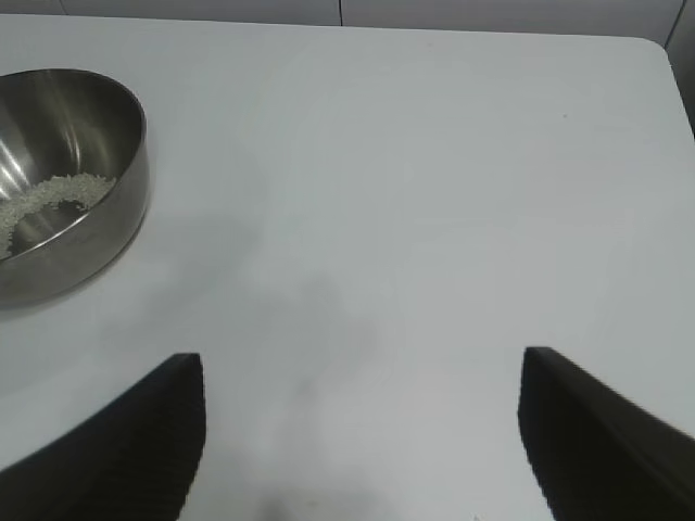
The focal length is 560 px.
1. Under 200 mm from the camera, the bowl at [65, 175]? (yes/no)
No
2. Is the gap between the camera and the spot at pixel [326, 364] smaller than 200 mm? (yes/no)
No
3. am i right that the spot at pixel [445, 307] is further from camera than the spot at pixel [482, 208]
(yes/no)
No
